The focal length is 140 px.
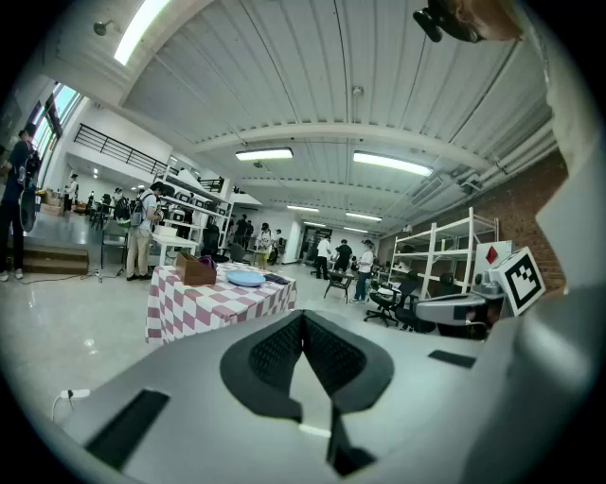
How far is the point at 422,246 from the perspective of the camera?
11.271ft

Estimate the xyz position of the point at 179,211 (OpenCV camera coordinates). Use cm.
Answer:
(-257.0, -63.5, 243.1)

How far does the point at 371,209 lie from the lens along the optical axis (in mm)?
4762

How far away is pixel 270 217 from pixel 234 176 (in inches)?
85.26

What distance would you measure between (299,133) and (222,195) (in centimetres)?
322.3

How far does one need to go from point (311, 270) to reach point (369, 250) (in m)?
3.42

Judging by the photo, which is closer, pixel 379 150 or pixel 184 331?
pixel 184 331

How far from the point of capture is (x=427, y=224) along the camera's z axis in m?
3.58

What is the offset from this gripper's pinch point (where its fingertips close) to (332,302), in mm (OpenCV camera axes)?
(706, 1377, 3010)

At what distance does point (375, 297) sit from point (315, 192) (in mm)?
3463

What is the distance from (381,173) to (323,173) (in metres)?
1.33

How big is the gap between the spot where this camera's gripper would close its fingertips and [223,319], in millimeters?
474

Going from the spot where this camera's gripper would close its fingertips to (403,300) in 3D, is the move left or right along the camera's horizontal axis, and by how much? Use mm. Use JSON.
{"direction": "right", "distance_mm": 1796}

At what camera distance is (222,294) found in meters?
0.57

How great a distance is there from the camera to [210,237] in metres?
2.97

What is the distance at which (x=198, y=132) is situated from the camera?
2.17m

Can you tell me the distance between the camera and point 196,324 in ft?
1.51

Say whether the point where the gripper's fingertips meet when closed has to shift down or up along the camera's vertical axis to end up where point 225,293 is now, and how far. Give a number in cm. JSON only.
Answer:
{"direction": "down", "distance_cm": 18.9}

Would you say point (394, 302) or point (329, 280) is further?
point (329, 280)

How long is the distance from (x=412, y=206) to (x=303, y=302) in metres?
3.98

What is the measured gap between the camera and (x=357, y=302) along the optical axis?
132.40 inches

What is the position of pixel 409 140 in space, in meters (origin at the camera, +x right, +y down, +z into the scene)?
(1.444, -1.363, 1.409)

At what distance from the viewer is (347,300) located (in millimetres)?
3432

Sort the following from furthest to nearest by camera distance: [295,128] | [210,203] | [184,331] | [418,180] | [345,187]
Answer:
[345,187], [210,203], [418,180], [295,128], [184,331]

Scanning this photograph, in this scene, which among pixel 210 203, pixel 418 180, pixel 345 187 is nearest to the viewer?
pixel 418 180

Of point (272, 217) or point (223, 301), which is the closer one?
point (223, 301)

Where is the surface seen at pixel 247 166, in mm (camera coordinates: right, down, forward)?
(-1505, -2076, 3566)
